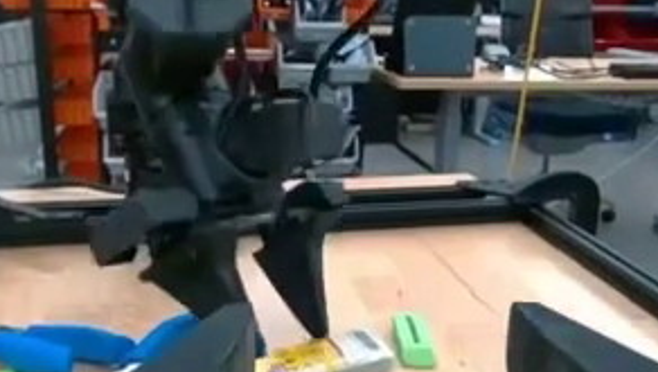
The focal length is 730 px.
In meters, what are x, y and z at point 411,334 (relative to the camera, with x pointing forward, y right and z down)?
(0.488, 0.055, 0.100)

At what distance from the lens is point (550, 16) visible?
3.157m

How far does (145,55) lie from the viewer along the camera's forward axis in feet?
1.259

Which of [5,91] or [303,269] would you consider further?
[5,91]

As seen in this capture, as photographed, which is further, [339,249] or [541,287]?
[339,249]

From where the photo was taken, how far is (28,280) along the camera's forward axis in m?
0.573

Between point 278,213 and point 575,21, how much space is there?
10.028ft

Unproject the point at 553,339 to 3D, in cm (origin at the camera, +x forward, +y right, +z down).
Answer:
(9.1, 2.8, 1.9)

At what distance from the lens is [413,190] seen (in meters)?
0.790

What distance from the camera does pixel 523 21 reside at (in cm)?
321.6

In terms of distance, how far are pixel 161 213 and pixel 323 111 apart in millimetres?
108

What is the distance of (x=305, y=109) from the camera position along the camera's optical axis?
1.303 feet

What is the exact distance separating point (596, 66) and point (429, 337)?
2.451m

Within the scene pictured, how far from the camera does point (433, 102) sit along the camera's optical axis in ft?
9.795

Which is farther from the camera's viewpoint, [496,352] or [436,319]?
[436,319]

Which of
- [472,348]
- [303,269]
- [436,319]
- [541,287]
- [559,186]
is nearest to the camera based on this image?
[303,269]

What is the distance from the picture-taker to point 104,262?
1.209 ft

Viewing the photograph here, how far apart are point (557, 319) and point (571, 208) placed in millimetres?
693

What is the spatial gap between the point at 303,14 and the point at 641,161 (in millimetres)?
2782

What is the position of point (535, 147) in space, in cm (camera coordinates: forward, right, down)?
(319.2, 88.9, -16.4)

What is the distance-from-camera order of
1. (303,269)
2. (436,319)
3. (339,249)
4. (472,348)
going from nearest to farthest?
1. (303,269)
2. (472,348)
3. (436,319)
4. (339,249)

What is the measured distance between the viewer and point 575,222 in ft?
2.480

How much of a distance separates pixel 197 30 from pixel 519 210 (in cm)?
47.3
